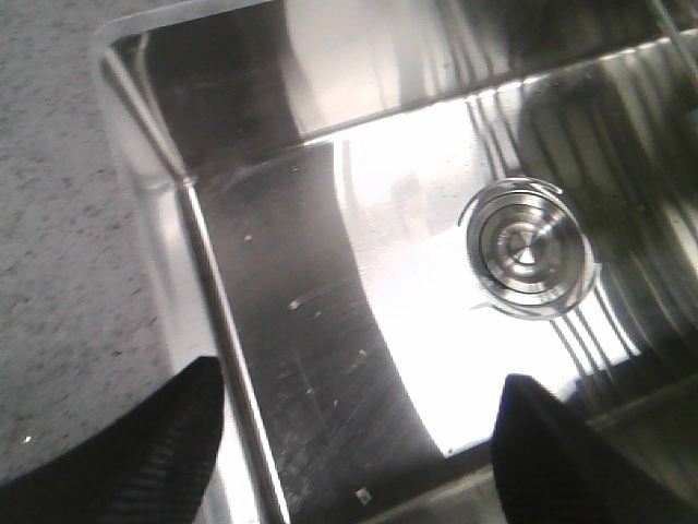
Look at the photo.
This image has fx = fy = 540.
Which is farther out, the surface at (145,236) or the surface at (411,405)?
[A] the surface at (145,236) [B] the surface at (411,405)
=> B
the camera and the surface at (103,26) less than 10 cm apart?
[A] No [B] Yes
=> A
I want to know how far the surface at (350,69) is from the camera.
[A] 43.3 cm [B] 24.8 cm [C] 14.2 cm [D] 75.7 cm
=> A
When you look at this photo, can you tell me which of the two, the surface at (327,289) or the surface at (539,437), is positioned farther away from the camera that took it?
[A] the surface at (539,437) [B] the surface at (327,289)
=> B
